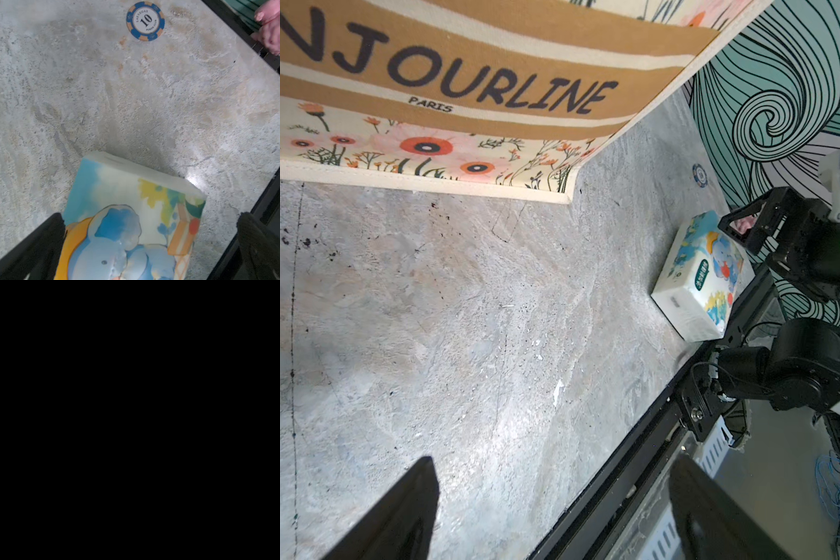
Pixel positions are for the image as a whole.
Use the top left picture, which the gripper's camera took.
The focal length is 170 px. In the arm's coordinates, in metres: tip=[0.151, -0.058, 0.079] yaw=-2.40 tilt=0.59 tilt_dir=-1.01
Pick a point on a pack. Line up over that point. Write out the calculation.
Pack: pixel (125, 185)
Going straight down, the gripper lands at: (143, 205)
Gap right in the image ≈ -0.014 m
Gap up in the image ≈ 0.013 m
Image right, in the arm's axes = (cos(yaw), sin(yaw)) = (cos(-2.40), sin(-2.40)) = (-0.737, -0.675)
Image up, in the arm's axes = (-sin(yaw), cos(yaw)) = (0.675, -0.737)
Move = gap right × image right + gap up × image up = -0.014 × (-0.737, -0.675) + 0.013 × (0.675, -0.737) = (0.019, 0.000) m
Goal = tip + move = (0.151, -0.058) + (0.019, 0.000) = (0.170, -0.058) m
Length of the move = √(0.019² + 0.000²) = 0.019 m
Lined up before moving (within 0.02 m)? 0.019 < 0.02, so yes
